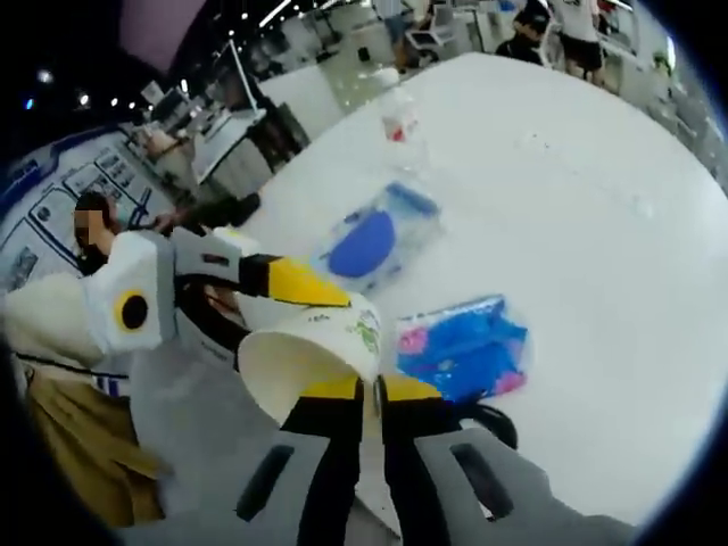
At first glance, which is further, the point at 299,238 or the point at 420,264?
the point at 299,238

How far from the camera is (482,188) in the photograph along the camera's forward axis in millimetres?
318

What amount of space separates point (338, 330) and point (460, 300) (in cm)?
19.0

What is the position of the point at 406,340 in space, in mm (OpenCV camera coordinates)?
(42, 79, 255)

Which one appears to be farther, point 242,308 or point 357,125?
point 357,125

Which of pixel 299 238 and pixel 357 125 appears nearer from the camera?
pixel 299 238

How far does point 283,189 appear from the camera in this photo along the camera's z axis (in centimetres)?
50.7

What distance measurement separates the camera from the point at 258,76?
110.54 inches

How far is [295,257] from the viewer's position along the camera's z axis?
386mm

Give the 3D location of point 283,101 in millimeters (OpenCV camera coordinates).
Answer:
(-671, -1321, 1492)

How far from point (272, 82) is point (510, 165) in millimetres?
2089

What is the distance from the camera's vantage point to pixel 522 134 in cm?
34.0

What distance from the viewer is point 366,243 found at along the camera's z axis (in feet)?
1.072

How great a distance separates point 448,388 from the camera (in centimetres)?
20.5

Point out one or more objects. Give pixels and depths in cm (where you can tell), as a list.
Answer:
- blue packets (472, 346): 19.9 cm
- white table (590, 205)

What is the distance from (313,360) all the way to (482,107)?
591mm

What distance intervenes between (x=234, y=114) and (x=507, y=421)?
0.984 metres

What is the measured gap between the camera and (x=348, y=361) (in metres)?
0.093
